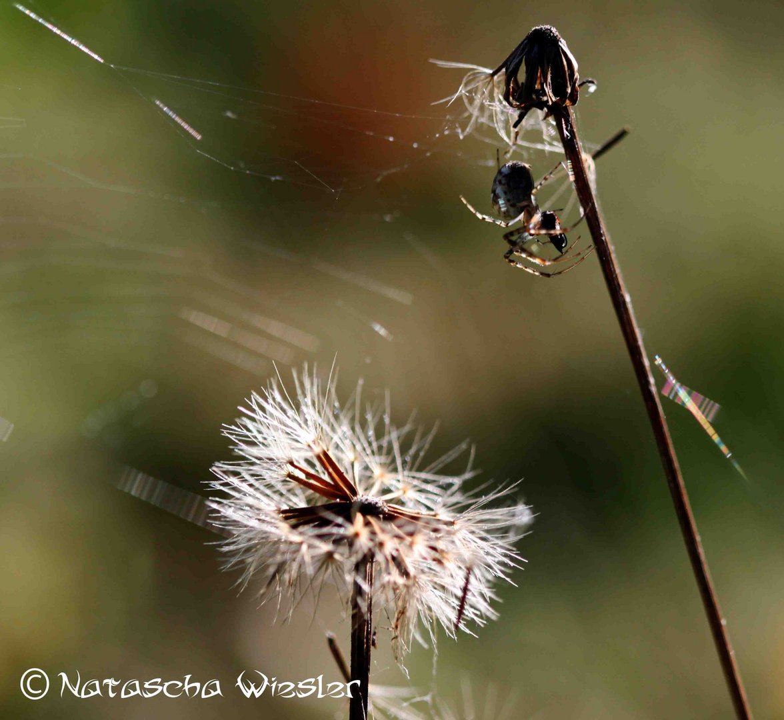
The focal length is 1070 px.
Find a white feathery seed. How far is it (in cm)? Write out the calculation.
Pixel: (361, 511)
Edges: (224, 431), (509, 580)
Span in pixels = sqrt((509 - 224)^2 + (580 - 431)^2) = 322 px
True span: about 2.3 cm
Distance = focal length * true span / span in pixels = 1070 * 2.3 / 322 = 7.6 cm
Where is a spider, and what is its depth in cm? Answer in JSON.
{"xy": [533, 217], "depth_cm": 7.7}
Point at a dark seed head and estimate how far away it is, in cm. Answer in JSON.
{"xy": [541, 72], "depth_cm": 6.6}
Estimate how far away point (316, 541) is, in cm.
7.2
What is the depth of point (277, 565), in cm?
7.4
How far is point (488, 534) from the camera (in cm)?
7.8
